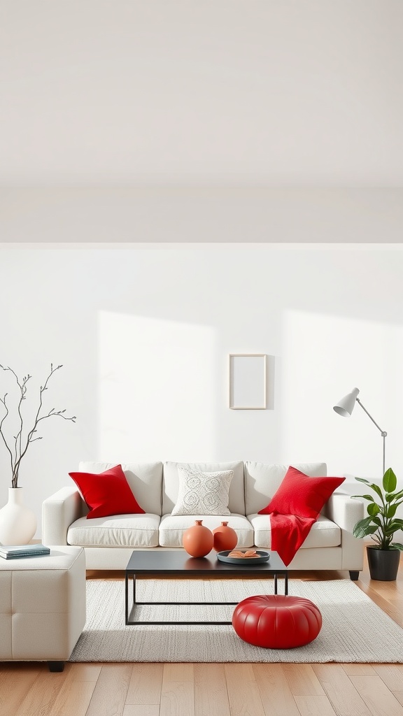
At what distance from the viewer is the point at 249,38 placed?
8.96 feet

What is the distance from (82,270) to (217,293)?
1292 millimetres

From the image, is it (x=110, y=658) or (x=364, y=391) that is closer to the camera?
(x=110, y=658)

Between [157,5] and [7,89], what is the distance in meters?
1.06

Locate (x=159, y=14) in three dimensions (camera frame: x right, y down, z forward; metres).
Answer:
(-0.16, -1.31, 2.55)

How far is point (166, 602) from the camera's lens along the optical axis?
427cm

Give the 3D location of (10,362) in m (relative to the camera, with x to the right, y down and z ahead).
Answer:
(-1.80, 0.04, 6.34)

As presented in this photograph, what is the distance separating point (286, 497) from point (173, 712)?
8.53 feet

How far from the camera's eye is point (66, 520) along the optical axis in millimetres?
4938

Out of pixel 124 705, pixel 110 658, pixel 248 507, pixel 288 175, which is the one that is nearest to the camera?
pixel 124 705

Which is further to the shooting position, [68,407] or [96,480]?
[68,407]

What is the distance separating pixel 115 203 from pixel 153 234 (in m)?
0.36

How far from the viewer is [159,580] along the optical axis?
495 centimetres

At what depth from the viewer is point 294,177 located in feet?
15.1

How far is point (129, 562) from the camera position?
407 cm

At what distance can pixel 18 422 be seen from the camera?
6.35 meters

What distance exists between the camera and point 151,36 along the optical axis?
2717mm

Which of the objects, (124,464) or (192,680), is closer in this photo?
(192,680)

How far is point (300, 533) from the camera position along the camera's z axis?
4887 mm

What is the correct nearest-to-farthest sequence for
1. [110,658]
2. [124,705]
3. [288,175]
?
[124,705]
[110,658]
[288,175]

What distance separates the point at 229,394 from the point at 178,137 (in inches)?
115

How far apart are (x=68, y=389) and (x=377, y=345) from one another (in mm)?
2925

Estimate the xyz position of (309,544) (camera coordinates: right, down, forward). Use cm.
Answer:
(79, 137, 493)
